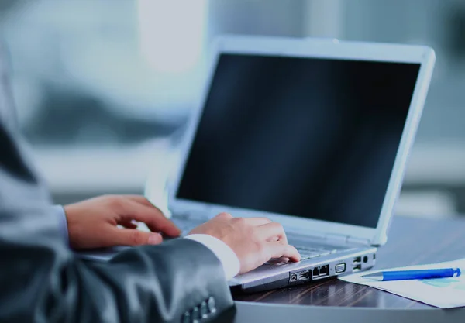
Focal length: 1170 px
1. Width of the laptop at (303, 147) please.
The laptop at (303, 147) is roughly 1.2 ft across.
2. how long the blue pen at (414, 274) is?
The longest visible dimension of the blue pen at (414, 274) is 0.4 ft.
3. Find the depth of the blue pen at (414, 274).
Measured from the camera, the blue pen at (414, 274) is 5.0 ft away.
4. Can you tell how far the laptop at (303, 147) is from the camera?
The distance from the camera to the laptop at (303, 147) is 5.9 ft.
